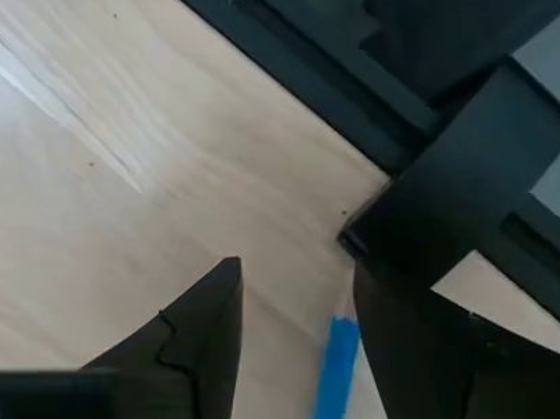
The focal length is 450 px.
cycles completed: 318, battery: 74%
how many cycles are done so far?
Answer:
318 cycles
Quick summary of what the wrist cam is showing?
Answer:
Dark gripper fingers over a light wood-grain surface, with a black structure at the upper right and a strip of blue at the bottom.
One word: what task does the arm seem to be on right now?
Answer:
Unclear
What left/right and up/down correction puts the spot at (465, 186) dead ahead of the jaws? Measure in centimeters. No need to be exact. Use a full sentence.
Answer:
Move 4 centimetres right and 2 centimetres up to align with the spot at (465, 186).
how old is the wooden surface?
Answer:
Can't tell its age from a photo.
